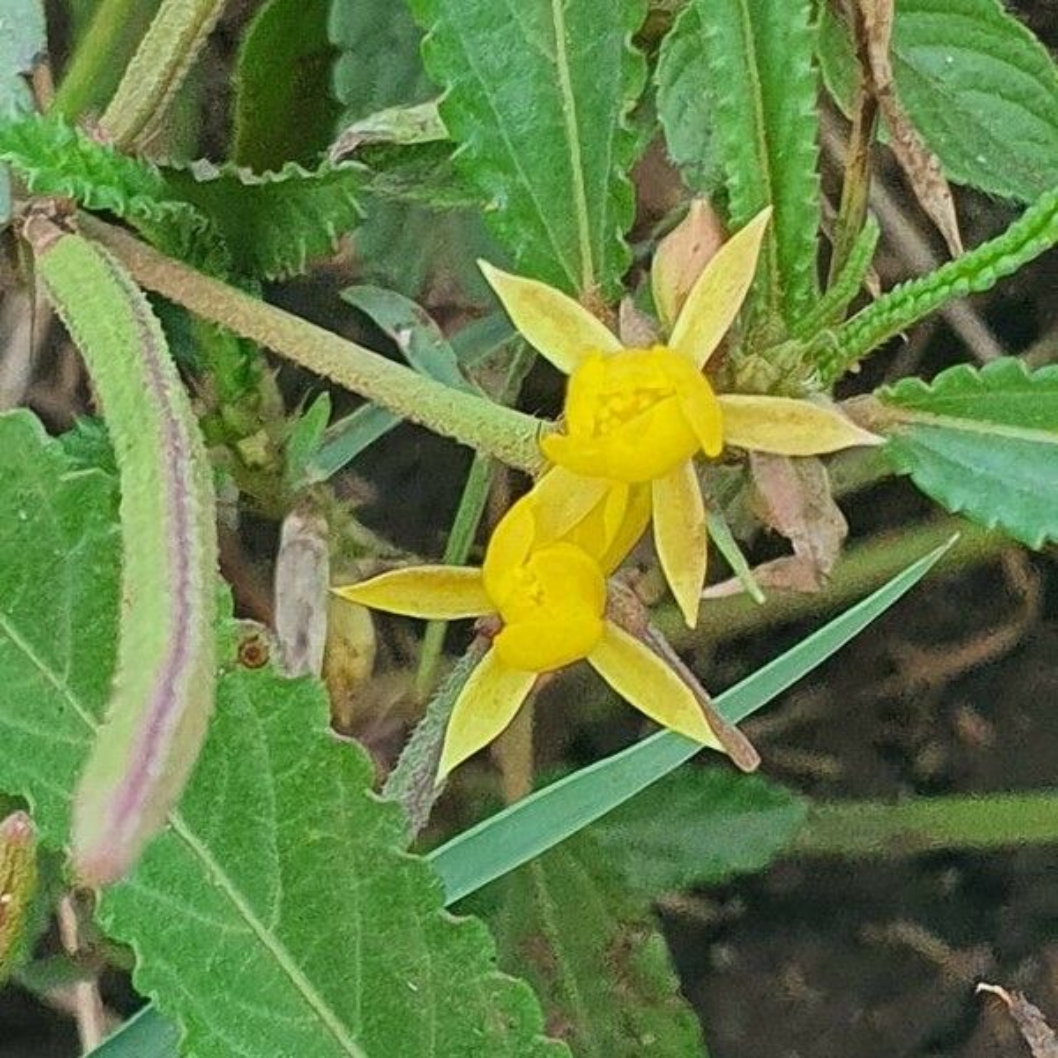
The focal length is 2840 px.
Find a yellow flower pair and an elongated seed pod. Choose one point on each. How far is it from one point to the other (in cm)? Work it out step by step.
Yellow flower pair: at (607, 501), depth ≈ 8.3 cm
Elongated seed pod: at (152, 558), depth ≈ 7.4 cm
Offset across the image ≈ 1.2 cm
Depth offset = 8.3 - 7.4 = 0.9 cm
Distance = √(offset across the image² + depth offset²) = √(1.2² + 0.9²) = 1.5 cm
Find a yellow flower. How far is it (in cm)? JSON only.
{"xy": [663, 401], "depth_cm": 8.0}
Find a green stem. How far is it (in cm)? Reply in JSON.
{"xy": [334, 355], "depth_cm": 8.6}
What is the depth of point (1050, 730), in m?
0.128
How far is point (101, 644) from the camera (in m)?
0.087
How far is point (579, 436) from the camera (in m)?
0.080
